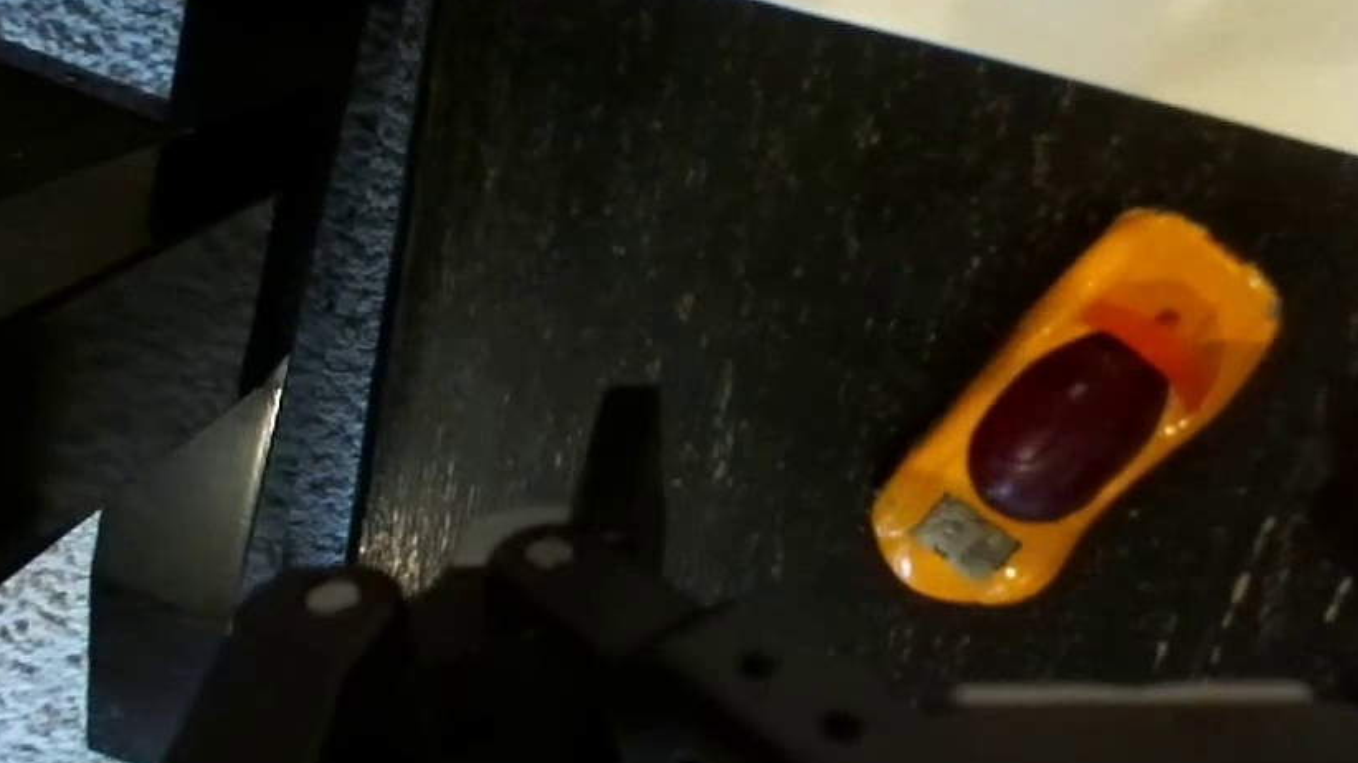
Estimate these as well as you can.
**Question:** will need to grip the small orange-yellow toy car at pixel 1129,357, how wide is it
(in centimetres) Tell me briefly.
**Answer:** I'd put it at 2.8 centimeters.

**Question:** How long is the small orange-yellow toy car at pixel 1129,357 physically? (in centimetres) Tell me briefly.
**Answer:** I make the small orange-yellow toy car at pixel 1129,357 about 7.3 centimeters.

